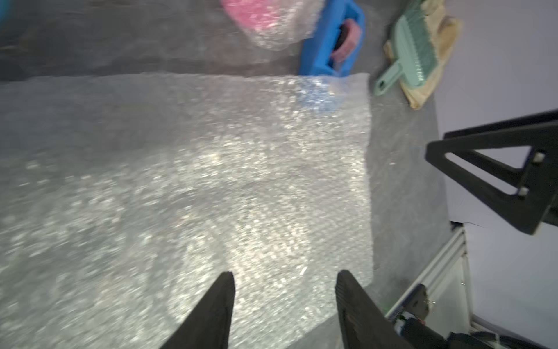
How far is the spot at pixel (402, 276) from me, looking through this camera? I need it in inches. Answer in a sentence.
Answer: Seen from the camera, the spot at pixel (402, 276) lies at a depth of 15 in.
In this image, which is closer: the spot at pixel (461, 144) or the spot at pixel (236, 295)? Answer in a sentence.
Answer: Comparing how far the spot at pixel (461, 144) and the spot at pixel (236, 295) are from the camera, the nearer is the spot at pixel (461, 144).
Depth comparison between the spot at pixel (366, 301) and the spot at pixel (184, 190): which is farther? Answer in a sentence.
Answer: Given the spot at pixel (366, 301) and the spot at pixel (184, 190), the farther one from the lens is the spot at pixel (184, 190).
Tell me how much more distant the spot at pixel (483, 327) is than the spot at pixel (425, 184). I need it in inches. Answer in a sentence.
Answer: How much farther the spot at pixel (483, 327) is than the spot at pixel (425, 184) from the camera: 5 in.
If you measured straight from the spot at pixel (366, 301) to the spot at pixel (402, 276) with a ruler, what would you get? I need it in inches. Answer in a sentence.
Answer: Measured point to point, the spot at pixel (366, 301) and the spot at pixel (402, 276) are 15 in apart.
